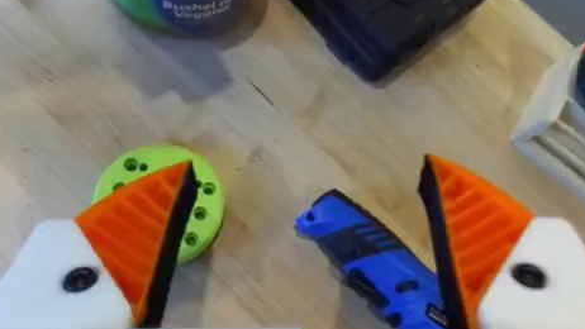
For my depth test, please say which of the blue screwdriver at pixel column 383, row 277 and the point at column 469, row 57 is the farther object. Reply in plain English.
The farther one is the point at column 469, row 57.
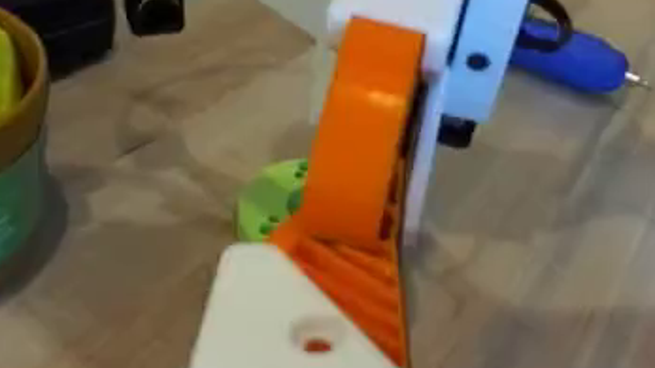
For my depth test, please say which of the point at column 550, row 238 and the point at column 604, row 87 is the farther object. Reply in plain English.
The farther one is the point at column 604, row 87.
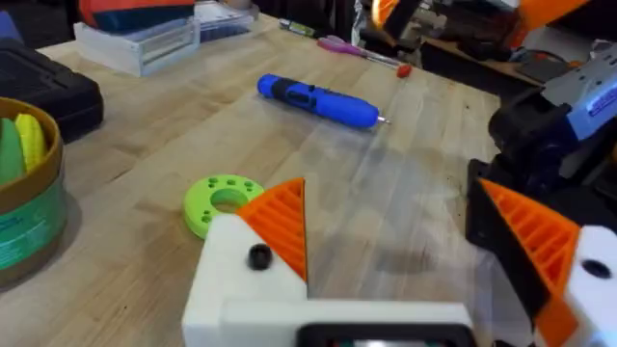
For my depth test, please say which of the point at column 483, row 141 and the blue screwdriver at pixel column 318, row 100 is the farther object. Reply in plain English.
The farther one is the point at column 483, row 141.
